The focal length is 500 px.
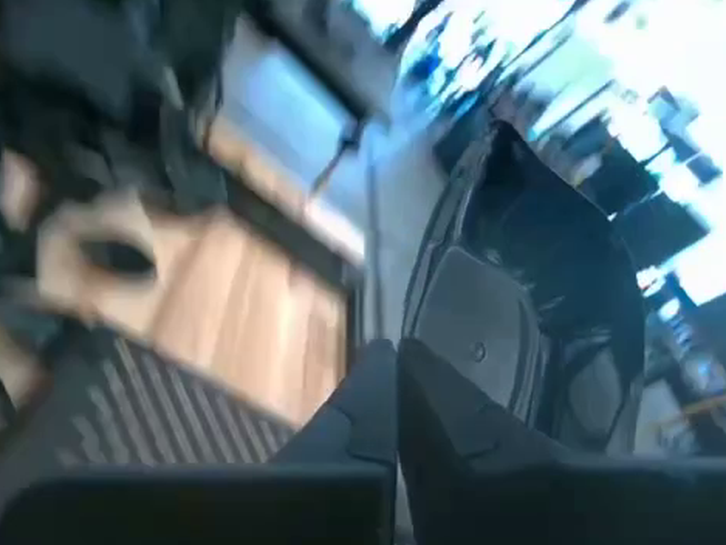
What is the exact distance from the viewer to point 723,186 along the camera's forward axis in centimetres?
366.4

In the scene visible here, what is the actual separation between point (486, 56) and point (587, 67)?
880 mm

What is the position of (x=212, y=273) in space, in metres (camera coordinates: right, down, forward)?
(-0.164, 0.001, 0.544)

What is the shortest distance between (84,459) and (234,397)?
9.3 cm

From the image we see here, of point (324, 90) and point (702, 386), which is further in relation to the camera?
point (702, 386)

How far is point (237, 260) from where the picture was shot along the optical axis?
1.928ft

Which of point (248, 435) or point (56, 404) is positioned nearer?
point (56, 404)

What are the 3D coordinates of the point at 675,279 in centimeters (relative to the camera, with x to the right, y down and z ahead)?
(225.7, 5.1, 367.6)

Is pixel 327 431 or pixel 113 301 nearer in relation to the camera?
pixel 327 431

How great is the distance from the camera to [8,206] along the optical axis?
0.721 ft

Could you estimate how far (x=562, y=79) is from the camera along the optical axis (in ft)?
14.241

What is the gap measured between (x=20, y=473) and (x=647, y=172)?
4509 millimetres

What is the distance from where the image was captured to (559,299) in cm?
17.8

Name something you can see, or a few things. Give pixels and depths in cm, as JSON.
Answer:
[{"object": "plate", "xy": [536, 302], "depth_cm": 17.6}]

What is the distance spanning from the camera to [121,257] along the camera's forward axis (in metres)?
0.452

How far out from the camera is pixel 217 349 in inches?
19.32

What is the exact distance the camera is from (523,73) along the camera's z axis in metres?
4.512

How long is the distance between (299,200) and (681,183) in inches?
156.63
